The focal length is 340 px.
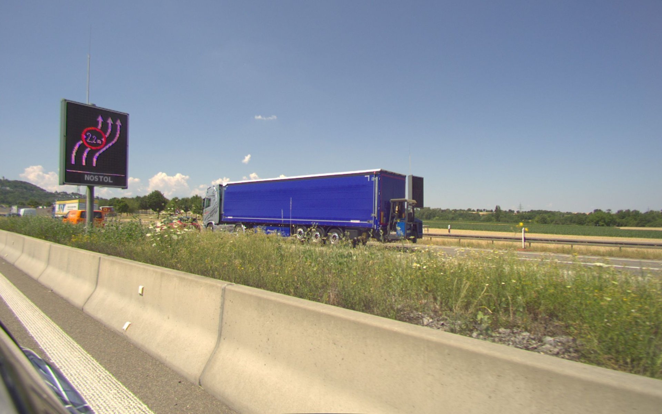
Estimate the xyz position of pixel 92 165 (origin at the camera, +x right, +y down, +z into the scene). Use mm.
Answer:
(-7295, -1240, 10753)

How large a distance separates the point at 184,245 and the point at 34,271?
432cm

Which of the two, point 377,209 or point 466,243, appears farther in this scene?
point 466,243

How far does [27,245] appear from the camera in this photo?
9.42 meters

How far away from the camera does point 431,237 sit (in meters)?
15.5

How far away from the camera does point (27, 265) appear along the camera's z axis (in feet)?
28.4

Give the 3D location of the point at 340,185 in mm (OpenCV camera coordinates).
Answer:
(773, -1024, 17866)

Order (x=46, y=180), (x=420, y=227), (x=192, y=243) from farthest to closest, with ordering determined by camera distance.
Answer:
(x=420, y=227), (x=46, y=180), (x=192, y=243)

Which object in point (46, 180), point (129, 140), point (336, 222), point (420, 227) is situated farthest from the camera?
point (336, 222)

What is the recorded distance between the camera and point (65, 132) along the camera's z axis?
1017 cm

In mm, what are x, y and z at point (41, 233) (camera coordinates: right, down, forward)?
(-10040, 944, 12136)

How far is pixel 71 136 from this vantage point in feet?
33.9

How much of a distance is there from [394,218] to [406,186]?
5.88 ft

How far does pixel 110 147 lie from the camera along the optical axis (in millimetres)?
11306

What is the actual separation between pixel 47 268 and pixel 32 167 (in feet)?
13.6

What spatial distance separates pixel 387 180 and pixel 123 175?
10.6 meters

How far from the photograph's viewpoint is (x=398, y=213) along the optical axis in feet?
52.1

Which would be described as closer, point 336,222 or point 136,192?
point 136,192

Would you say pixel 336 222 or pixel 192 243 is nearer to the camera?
pixel 192 243

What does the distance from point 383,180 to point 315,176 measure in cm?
443

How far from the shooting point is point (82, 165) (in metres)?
10.5

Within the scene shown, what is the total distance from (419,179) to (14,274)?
15.7 meters

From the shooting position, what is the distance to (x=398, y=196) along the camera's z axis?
52.3 ft
